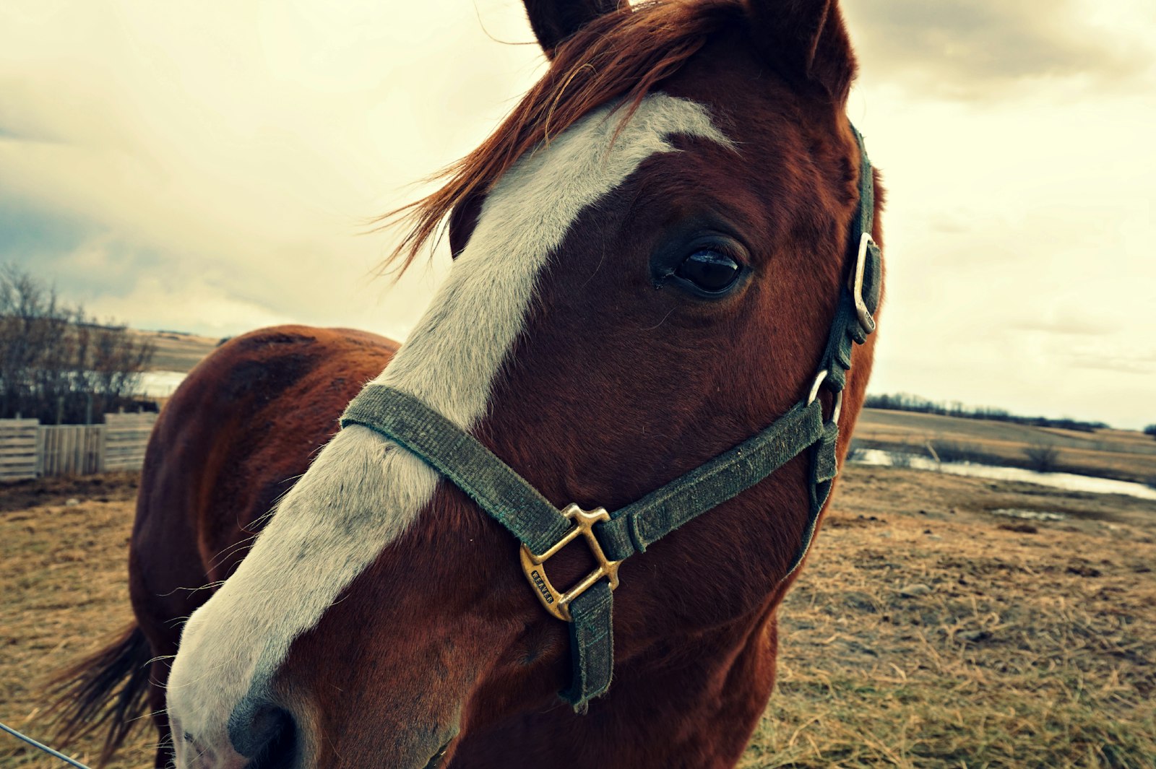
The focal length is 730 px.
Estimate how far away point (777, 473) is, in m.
0.44
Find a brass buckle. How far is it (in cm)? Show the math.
Position in the image: (589, 581)
Edge pixels: (542, 606), (602, 508)
Span in pixels = sqrt((602 - 542)^2 + (606 - 508)^2) = 115 px
Real span ≈ 6.0 cm
Depth = focal length * real span / span in pixels = 730 * 6.0 / 115 = 38.1 cm
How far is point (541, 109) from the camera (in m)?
0.44
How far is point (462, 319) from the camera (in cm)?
38.5
